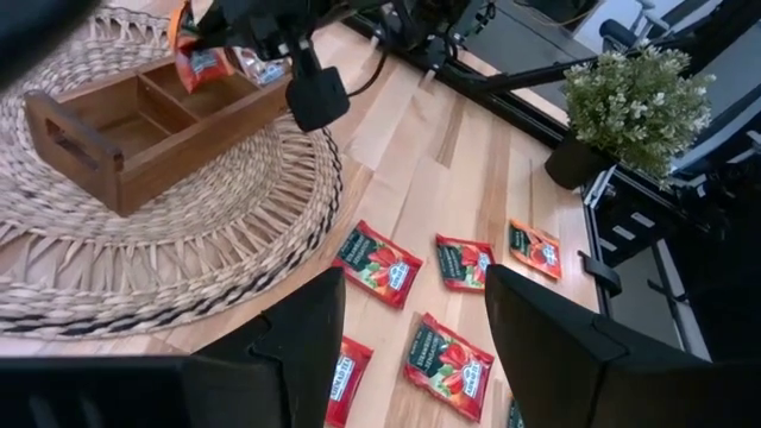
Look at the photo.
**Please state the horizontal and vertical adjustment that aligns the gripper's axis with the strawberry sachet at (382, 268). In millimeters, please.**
11 mm to the left / 112 mm down

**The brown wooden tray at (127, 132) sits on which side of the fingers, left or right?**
Left

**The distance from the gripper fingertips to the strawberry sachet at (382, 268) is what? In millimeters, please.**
253 mm

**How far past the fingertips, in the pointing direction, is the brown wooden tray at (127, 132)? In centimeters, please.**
22.7 cm

